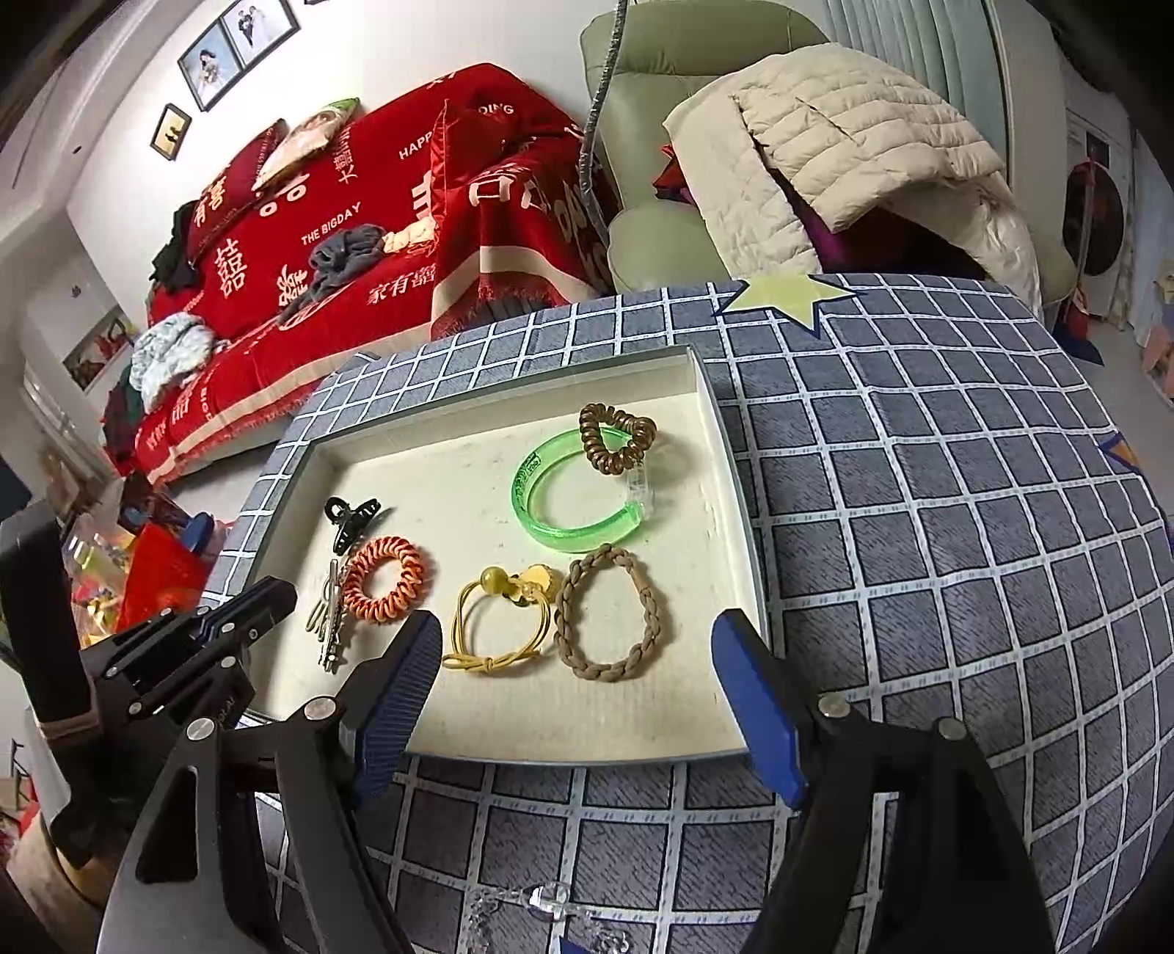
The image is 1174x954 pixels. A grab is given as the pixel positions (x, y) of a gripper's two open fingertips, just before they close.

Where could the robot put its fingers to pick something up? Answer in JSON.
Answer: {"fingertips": [[328, 558], [388, 497]]}

